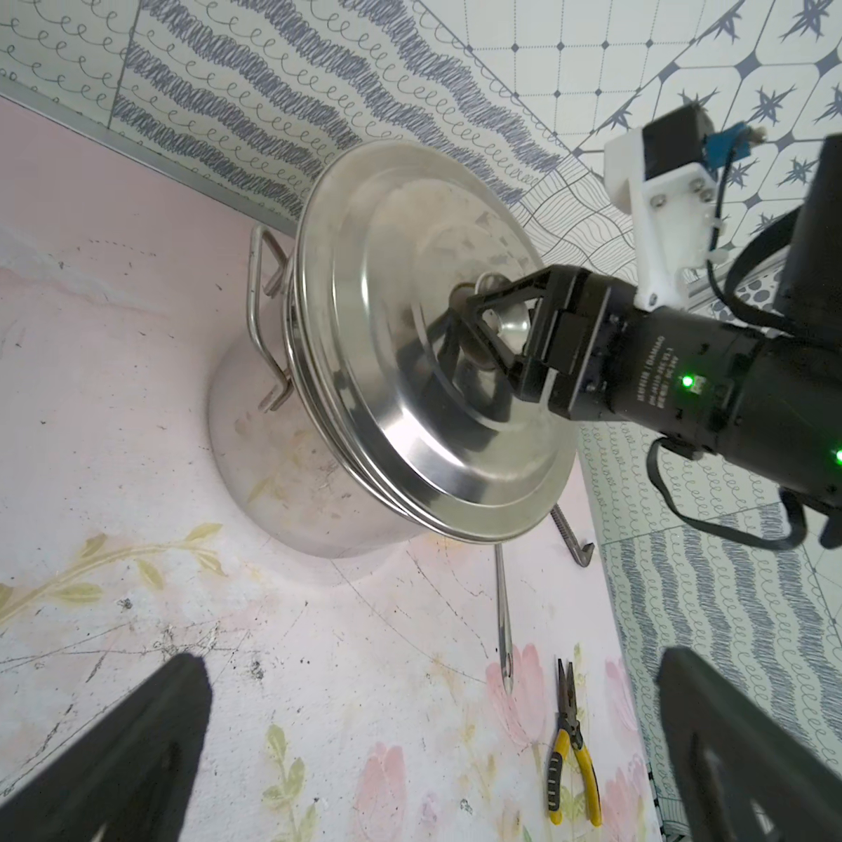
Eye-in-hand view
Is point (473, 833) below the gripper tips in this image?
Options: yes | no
yes
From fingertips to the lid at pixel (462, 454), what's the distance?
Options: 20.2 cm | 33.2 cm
20.2 cm
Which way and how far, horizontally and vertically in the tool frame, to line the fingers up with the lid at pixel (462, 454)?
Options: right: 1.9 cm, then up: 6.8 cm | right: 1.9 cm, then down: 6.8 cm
right: 1.9 cm, then down: 6.8 cm
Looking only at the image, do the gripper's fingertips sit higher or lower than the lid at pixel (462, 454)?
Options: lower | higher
lower
